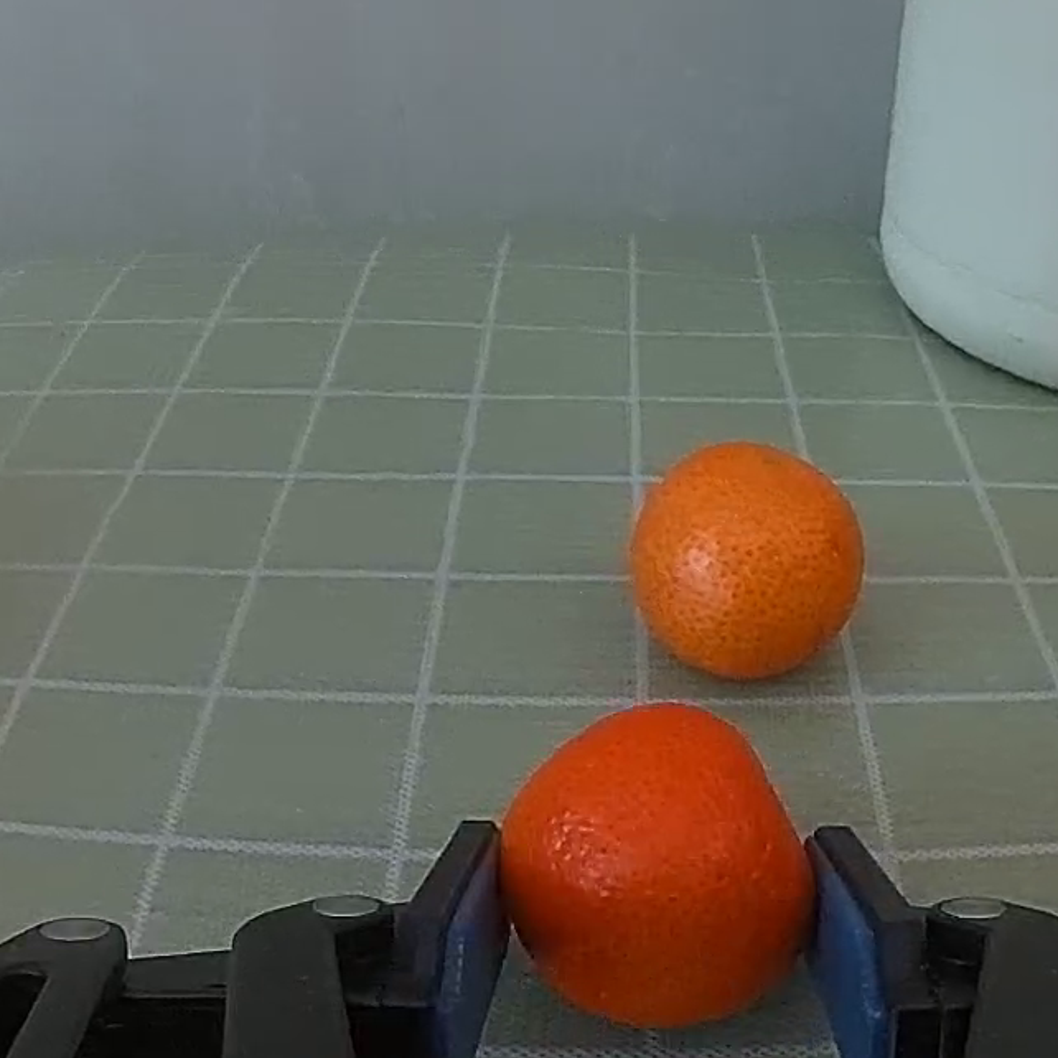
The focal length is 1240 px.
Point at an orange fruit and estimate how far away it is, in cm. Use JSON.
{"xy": [655, 866], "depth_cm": 12.6}
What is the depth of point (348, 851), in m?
0.178
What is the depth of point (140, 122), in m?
0.369
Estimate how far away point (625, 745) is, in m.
0.138
